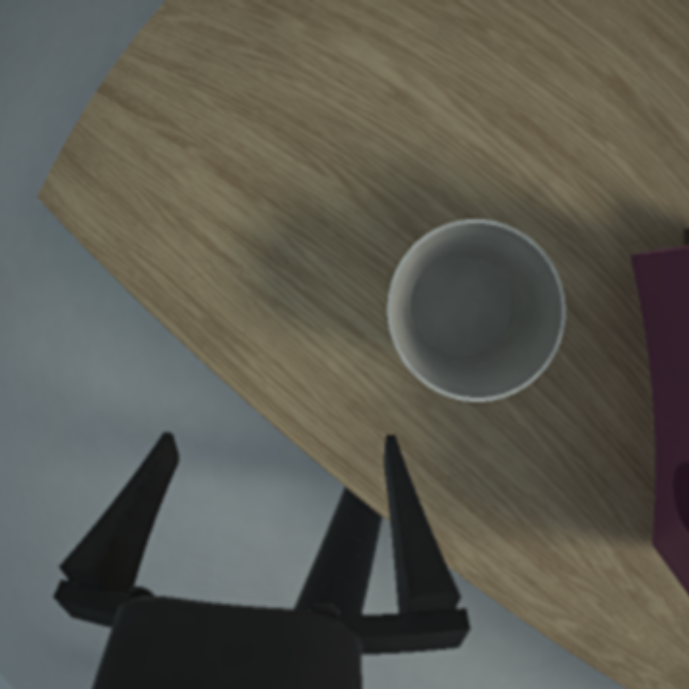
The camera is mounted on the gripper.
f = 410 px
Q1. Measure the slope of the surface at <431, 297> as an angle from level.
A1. 0°.

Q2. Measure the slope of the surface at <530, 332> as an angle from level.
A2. 84°.

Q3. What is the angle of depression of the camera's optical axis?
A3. 77°.

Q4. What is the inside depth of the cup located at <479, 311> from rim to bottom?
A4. 6.4 centimeters.

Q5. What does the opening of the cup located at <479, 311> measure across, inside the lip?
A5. 6.6 centimeters.

